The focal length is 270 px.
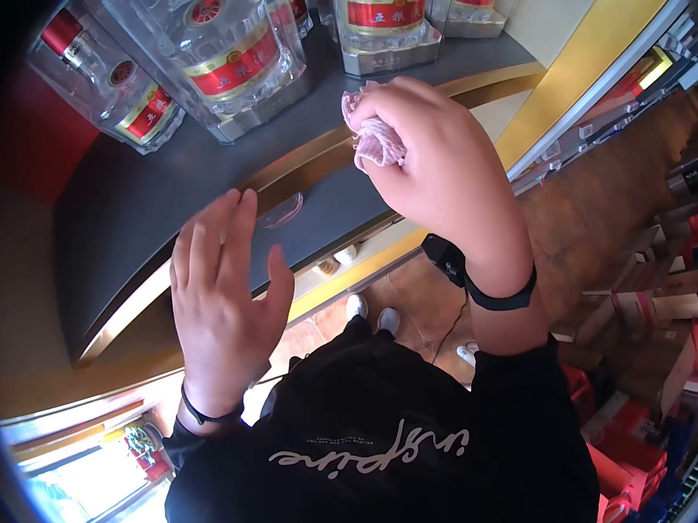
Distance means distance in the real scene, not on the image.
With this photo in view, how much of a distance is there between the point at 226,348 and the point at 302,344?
1435mm

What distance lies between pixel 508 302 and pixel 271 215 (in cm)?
53.7

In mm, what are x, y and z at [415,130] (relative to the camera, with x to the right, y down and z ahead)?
(37, -78, 142)

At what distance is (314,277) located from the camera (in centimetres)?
96.8

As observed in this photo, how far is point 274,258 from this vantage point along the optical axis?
0.214m

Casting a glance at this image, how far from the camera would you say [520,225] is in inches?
6.42

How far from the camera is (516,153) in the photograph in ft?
1.205

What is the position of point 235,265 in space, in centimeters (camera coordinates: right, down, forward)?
(-7.9, 0.3, 17.5)

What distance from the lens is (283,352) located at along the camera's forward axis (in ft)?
4.989

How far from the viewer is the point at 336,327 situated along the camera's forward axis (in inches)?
59.84

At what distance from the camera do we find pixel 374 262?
3.277 feet

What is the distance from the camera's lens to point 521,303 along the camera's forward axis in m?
0.202

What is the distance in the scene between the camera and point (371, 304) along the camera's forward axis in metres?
1.500

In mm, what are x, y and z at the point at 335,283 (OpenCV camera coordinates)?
(-51, 81, 983)
